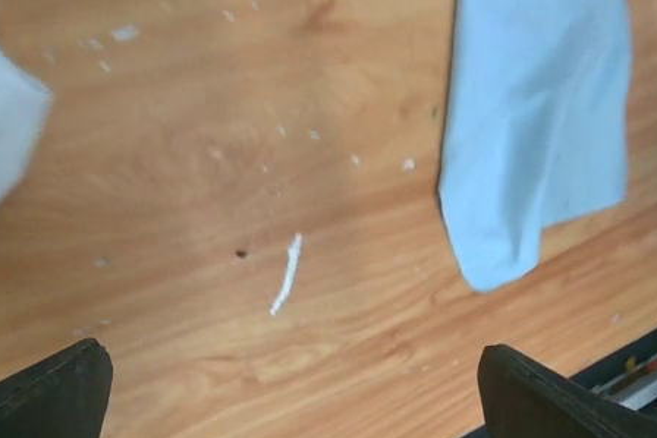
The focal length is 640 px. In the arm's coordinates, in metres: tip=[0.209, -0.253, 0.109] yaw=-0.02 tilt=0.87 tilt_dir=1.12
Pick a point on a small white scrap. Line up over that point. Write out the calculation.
Small white scrap: pixel (288, 273)
Going straight down, the gripper lands at: (180, 296)
Offset right in the image ~ 0.044 m
Offset up in the image ~ 0.008 m
Image right, in the arm's axes = (cos(yaw), sin(yaw)) = (cos(-0.02), sin(-0.02)) = (1.000, -0.020)
Image up, in the arm's axes = (-sin(yaw), cos(yaw)) = (0.020, 1.000)
Move = offset right * image right + offset up * image up = 0.044 * (1.000, -0.020) + 0.008 * (0.020, 1.000) = (0.044, 0.007) m
Target = tip + move = (0.209, -0.253) + (0.044, 0.007) = (0.253, -0.246) m
Distance to move = sqrt(0.044**2 + 0.007**2) = 0.045 m
Already lined up (within 0.02 m)? 0.045 >= 0.02, so no
